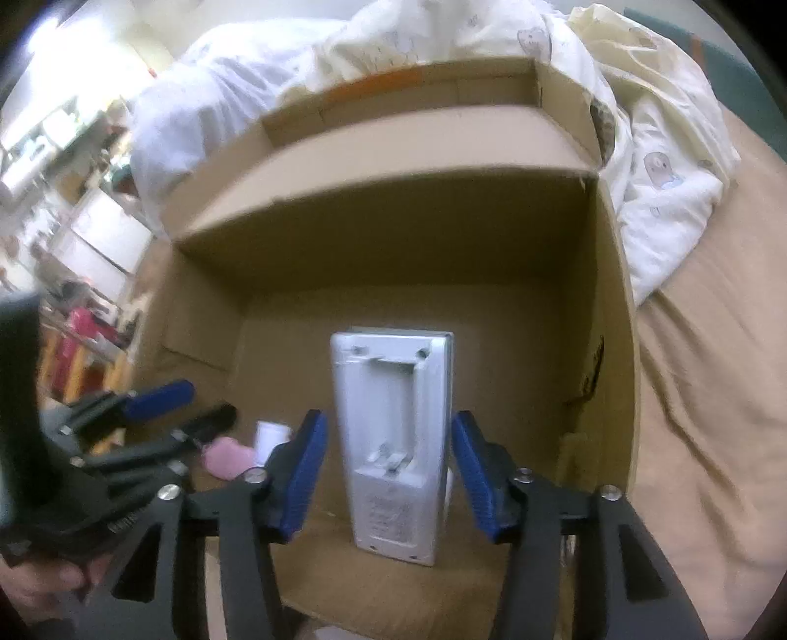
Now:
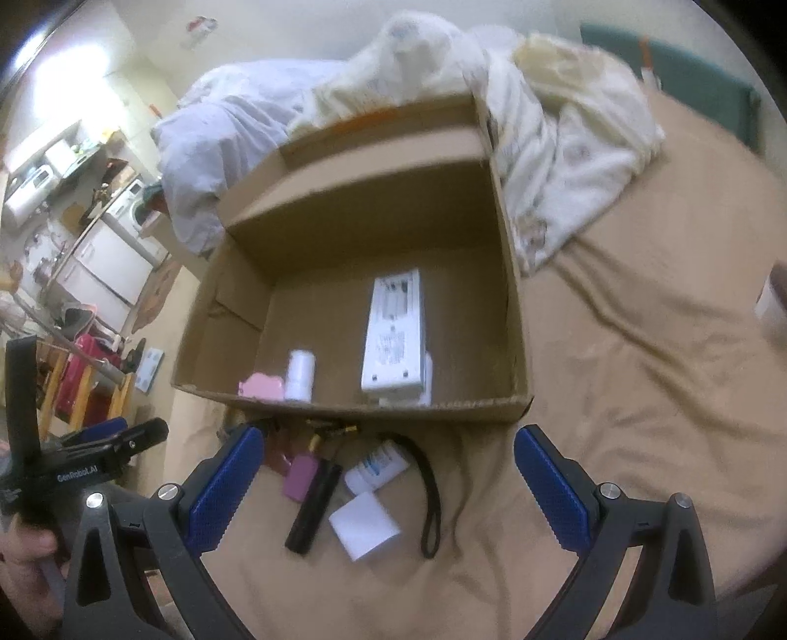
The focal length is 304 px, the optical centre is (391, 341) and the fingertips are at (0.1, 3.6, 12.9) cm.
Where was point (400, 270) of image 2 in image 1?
[419, 314]
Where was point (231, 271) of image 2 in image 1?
[185, 300]
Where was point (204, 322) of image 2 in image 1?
[152, 379]
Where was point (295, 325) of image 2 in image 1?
[273, 373]
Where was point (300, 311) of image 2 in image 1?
[277, 354]
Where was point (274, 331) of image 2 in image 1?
[246, 376]
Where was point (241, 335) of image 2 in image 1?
[203, 380]
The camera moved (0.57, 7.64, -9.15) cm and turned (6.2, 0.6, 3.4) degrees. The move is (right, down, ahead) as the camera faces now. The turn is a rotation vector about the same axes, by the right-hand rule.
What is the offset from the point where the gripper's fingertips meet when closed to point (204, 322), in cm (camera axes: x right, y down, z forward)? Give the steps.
Match in image 1: (152, 379)
Lens distortion: too large to triangulate
Depth: about 26.0 cm
Right of the camera: about -18.6 cm
Down from the camera: about -1.9 cm
From the fingertips = (right, down, depth) - fingertips = (-18.6, -1.9, 26.0) - (0.1, 3.6, 12.9) = (-18.7, -5.5, 13.1) cm
Between the fingers? no
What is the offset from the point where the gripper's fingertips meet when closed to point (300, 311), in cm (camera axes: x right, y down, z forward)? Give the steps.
Match in image 1: (277, 354)
Lens distortion: small
Corrected for the turn = (277, 354) rotated by (-6.2, -0.6, -3.4) degrees = (274, 394)
Disparity in y = 394 - 311 = 83 px
Pixels from centre = 394 - 341 = 53 px
Depth = (focal length * move down - pixels from centre * move ahead) / disparity = (304 * 7.64 - 53 * (-9.15)) / 83 = (2322.56 - (-484.95)) / 83 = 2807.51 / 83 = 33.8 cm
Right of the camera: about -10.5 cm
Down from the camera: about -3.4 cm
From the fingertips = (right, down, depth) - fingertips = (-10.5, -3.4, 33.8) - (0.1, 3.6, 12.9) = (-10.6, -7.0, 20.9) cm
Between the fingers? no
